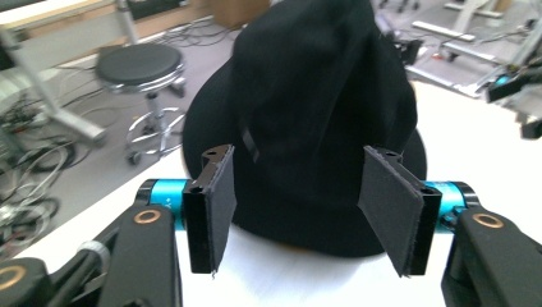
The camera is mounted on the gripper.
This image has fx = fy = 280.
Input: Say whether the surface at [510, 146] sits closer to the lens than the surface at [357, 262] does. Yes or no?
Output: No
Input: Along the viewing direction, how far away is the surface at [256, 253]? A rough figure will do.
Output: Approximately 33 cm
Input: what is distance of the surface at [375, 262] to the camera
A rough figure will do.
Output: Approximately 32 cm
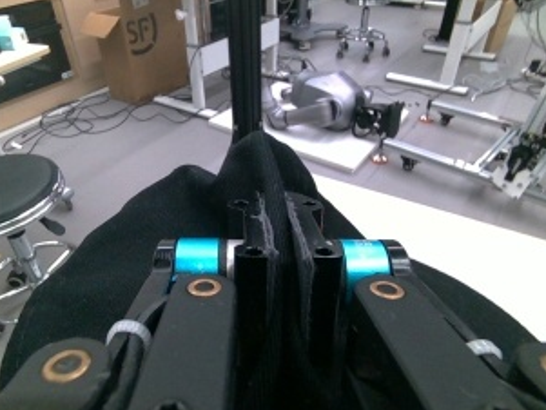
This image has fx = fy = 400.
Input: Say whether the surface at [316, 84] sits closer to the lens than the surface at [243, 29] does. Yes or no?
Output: No
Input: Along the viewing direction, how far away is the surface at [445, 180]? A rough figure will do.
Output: Approximately 178 cm
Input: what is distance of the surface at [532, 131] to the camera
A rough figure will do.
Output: Approximately 144 cm
